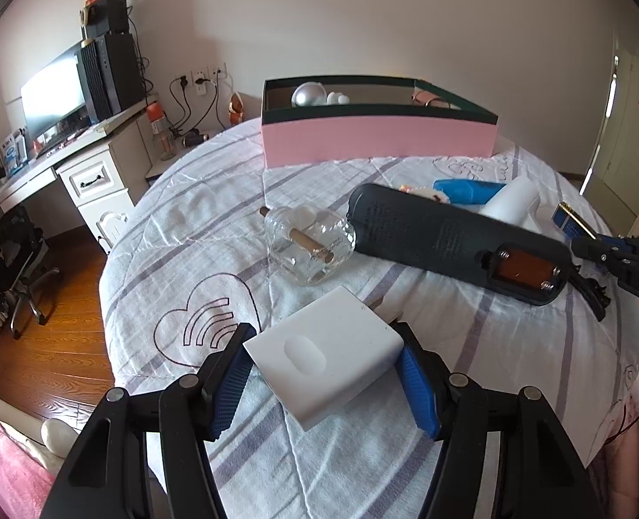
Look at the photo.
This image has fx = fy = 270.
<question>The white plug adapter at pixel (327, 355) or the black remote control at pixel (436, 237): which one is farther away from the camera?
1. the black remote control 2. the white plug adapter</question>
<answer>1</answer>
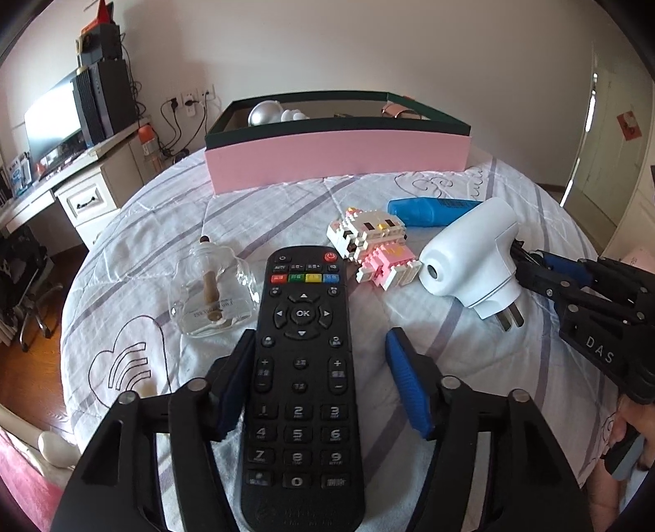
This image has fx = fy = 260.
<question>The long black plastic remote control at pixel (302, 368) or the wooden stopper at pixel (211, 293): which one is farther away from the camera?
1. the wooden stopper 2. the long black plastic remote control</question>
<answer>1</answer>
